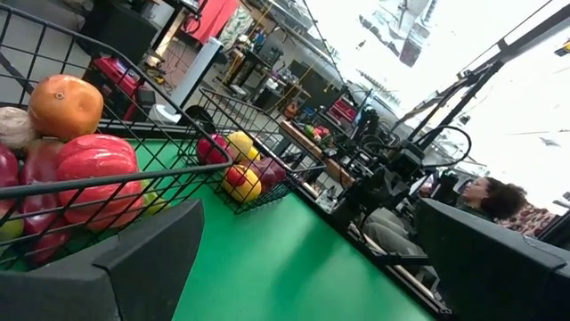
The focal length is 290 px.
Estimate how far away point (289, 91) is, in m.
5.32
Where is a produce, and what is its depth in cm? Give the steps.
Location: (66, 99)
Opposite edges: (57, 137), (73, 76)
Size in pixels = sqrt((73 - 57)^2 + (137 - 76)^2) = 63 px
Real size ≈ 6.3 cm
Depth = focal length * real size / size in pixels = 290 * 6.3 / 63 = 29.0 cm
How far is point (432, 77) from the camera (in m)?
4.51
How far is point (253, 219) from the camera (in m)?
0.50
